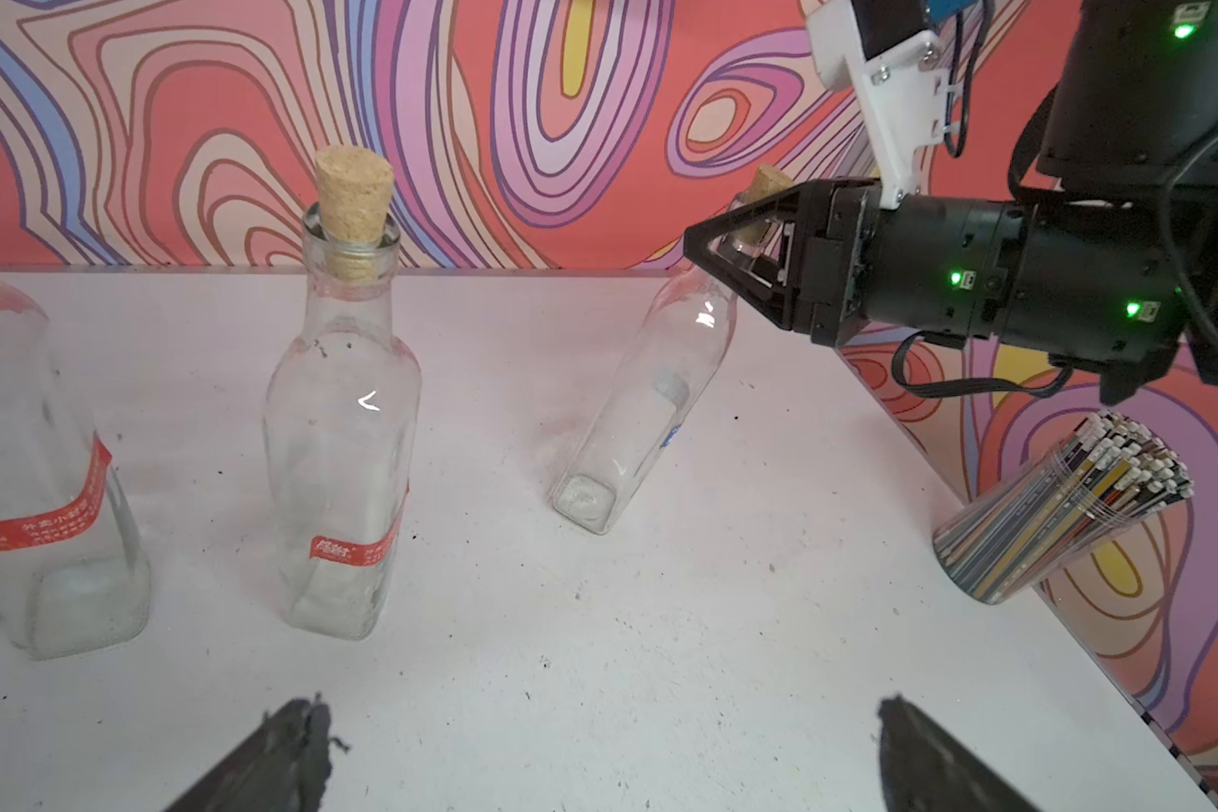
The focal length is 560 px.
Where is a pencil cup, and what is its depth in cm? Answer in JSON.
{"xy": [1041, 518], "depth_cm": 49.4}
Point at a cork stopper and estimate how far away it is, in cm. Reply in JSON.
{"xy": [351, 170], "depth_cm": 16.8}
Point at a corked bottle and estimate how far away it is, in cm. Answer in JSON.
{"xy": [346, 383], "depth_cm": 21.0}
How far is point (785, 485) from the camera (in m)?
0.57
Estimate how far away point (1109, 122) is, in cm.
20.3
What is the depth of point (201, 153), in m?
0.46
